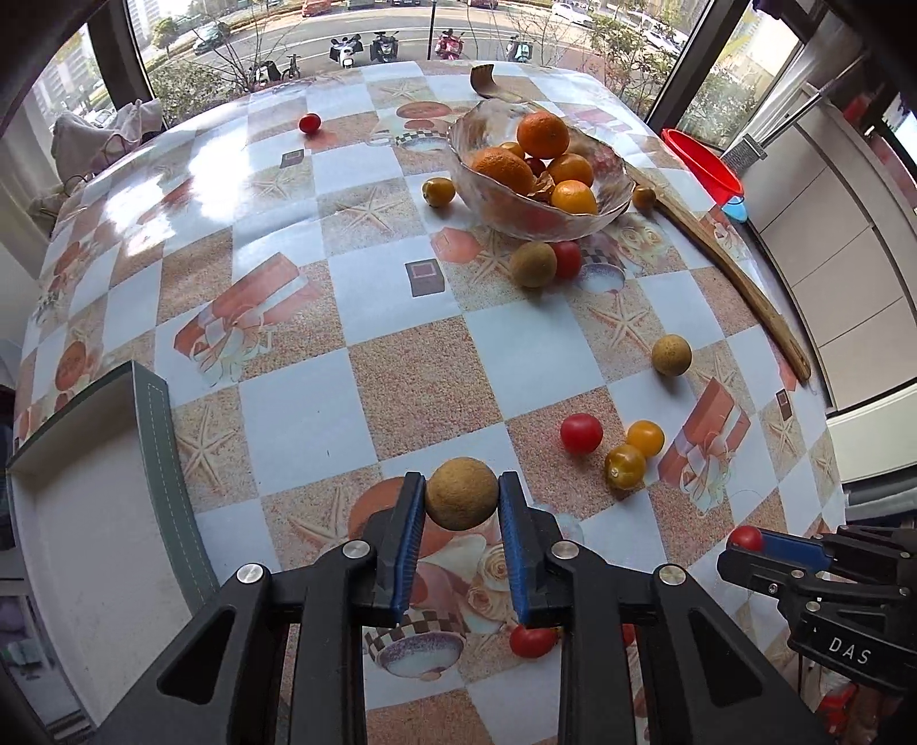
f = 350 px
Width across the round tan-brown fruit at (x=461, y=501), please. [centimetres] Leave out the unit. 2.4
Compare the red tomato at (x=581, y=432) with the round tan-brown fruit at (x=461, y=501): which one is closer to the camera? round tan-brown fruit
